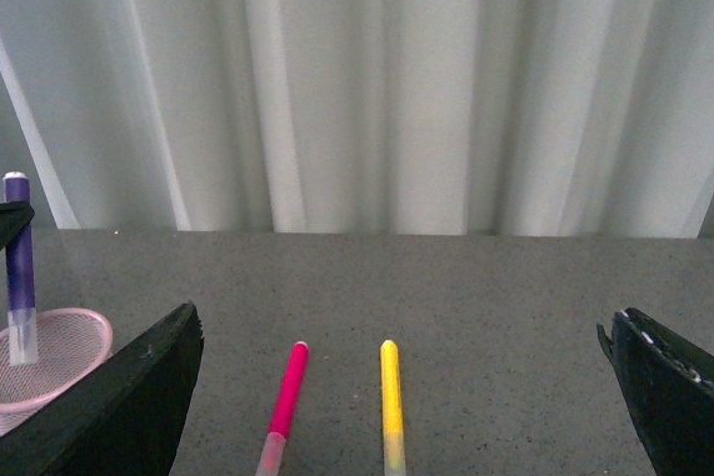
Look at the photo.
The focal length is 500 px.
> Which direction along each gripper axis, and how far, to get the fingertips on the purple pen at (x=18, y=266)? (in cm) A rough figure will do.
Left: 25 cm, down: 14 cm, forward: 21 cm.
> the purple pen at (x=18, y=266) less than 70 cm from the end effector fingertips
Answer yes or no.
Yes.
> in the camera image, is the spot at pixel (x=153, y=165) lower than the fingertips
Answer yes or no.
No.
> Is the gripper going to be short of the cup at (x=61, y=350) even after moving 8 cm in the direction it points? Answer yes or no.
Yes.
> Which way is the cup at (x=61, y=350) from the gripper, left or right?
Left.
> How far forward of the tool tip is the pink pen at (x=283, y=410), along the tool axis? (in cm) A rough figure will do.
About 19 cm.
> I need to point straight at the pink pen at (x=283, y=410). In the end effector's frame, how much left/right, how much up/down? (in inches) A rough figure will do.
Left: 3 in, down: 11 in.
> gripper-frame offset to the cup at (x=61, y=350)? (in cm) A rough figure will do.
Left: 23 cm, down: 20 cm, forward: 19 cm.
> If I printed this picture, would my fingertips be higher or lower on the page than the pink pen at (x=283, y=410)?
Higher.
